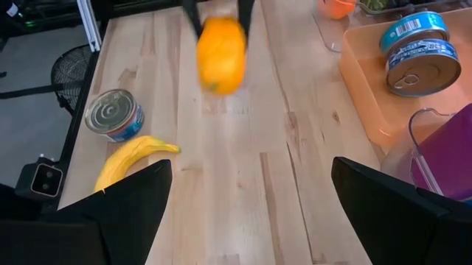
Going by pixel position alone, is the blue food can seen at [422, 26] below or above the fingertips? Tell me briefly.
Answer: The blue food can seen at [422, 26] appears above the fingertips in the picture.
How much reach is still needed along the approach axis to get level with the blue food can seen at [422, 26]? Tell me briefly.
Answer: Around 27.2 cm to go.
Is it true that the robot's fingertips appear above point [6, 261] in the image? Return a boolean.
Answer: True.
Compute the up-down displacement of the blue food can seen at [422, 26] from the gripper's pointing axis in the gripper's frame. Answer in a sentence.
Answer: Move 7.6 cm up.
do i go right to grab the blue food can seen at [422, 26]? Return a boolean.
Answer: True
